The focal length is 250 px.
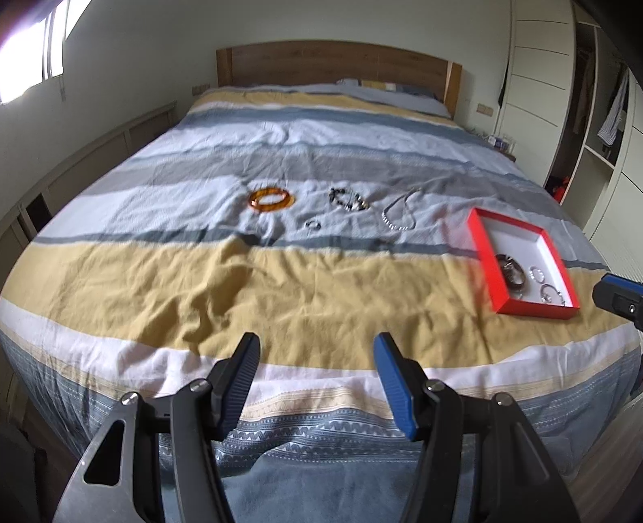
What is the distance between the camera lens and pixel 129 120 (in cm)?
109.9

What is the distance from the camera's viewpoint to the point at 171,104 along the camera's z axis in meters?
1.511

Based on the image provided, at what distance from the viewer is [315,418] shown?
168 millimetres

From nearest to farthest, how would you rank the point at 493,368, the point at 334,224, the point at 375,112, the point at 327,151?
the point at 493,368 < the point at 334,224 < the point at 327,151 < the point at 375,112

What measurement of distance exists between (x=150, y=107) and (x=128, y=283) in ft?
6.089

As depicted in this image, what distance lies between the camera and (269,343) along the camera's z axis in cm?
23.5

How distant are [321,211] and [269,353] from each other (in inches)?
9.89

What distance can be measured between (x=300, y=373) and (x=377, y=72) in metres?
1.947

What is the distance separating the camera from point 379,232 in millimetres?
376

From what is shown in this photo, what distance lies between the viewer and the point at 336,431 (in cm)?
15.3

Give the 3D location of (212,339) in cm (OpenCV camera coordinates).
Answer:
(-11.5, 8.2, 23.7)

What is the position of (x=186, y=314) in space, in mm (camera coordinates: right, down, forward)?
(-153, 59, 248)

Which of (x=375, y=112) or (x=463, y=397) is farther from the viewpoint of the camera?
(x=375, y=112)

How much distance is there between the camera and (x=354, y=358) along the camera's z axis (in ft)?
0.749

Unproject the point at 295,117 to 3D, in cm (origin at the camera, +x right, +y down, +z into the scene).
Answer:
(-11.1, -63.7, 96.2)

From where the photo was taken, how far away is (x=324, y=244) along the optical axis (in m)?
0.351

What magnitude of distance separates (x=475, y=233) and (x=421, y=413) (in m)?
0.406

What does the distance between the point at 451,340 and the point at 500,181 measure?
0.659 m

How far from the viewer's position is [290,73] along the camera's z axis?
1.432m

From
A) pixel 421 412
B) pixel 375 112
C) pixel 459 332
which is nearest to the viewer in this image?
pixel 421 412

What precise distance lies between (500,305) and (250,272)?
0.339 metres

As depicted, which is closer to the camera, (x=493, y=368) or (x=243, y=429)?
(x=243, y=429)
